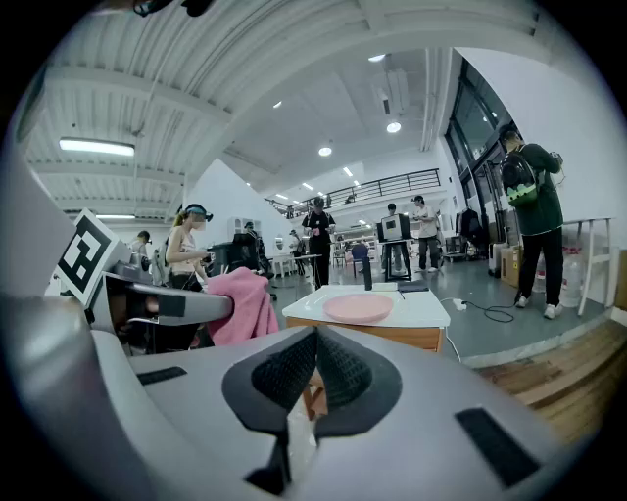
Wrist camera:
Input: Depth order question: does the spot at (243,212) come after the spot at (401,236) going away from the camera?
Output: Yes
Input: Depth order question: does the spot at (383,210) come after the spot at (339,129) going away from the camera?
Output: Yes
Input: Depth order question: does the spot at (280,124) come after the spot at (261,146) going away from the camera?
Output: No
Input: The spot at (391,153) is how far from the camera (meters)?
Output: 4.77 m
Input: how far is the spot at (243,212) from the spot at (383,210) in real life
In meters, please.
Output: 4.76 m
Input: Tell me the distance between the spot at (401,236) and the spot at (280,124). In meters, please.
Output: 4.68 m
